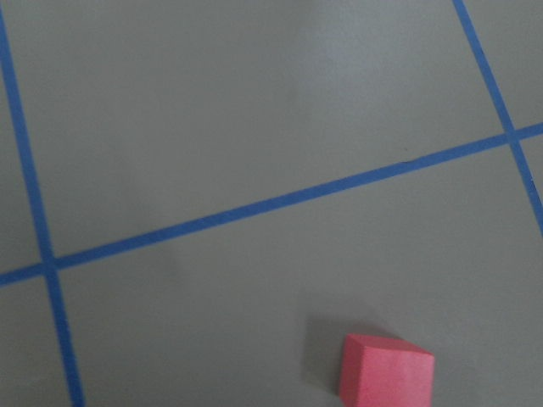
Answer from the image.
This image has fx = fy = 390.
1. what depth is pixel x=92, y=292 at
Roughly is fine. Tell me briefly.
It's 31 centimetres away.
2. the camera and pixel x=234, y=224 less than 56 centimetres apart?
yes
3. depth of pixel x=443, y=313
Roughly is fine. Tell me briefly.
About 33 centimetres from the camera.
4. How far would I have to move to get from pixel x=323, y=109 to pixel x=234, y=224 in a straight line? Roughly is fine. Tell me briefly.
Around 12 centimetres, point to point.
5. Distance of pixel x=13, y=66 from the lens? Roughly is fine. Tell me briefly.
About 33 centimetres from the camera.
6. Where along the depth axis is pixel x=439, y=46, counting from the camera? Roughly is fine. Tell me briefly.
It's about 35 centimetres away.
